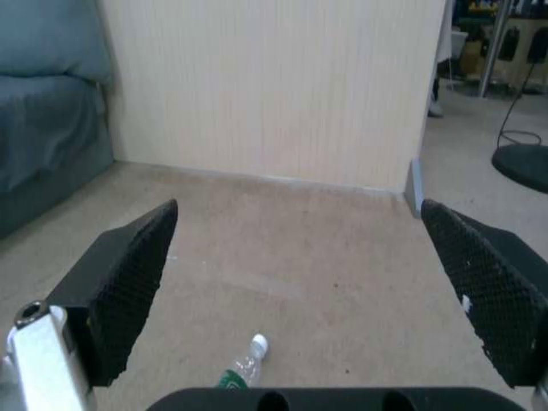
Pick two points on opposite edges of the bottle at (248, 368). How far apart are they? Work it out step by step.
True size ≈ 5.9 cm
Opposite edges: (236, 358), (259, 377)
Apparent size = sqrt((259 - 236)^2 + (377 - 358)^2) = 30 px
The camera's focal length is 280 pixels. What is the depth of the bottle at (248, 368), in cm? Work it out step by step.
Depth = focal length * true size / apparent size = 280 * 5.9 / 30 = 55.1 cm
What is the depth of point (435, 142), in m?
1.478
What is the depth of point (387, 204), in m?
0.993
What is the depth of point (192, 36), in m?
0.968
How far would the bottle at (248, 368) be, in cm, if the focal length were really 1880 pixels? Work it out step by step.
Depth = focal length * true size / apparent size = 1880 * 5.9 / 30 = 369.7 cm
